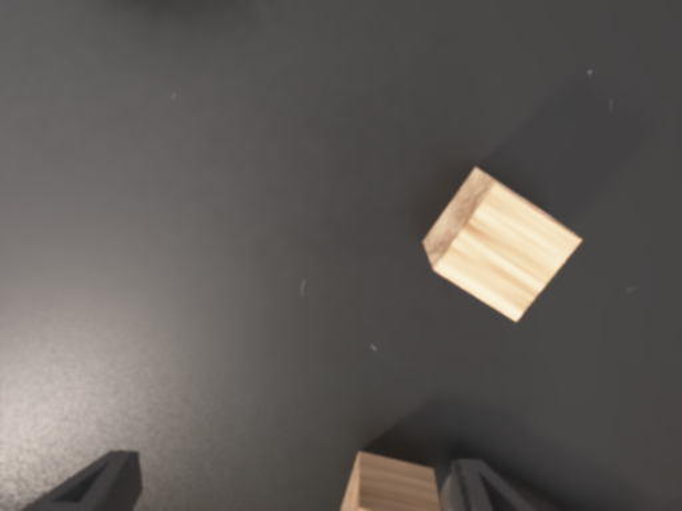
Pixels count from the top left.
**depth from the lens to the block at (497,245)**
Approximately 20.3 cm.

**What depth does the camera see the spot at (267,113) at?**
Depth: 22.9 cm.

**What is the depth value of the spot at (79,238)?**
About 24.8 cm from the camera.

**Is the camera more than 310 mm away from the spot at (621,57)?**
No.

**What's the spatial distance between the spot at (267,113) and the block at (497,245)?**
They're about 10.6 cm apart.

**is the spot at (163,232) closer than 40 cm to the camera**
Yes.

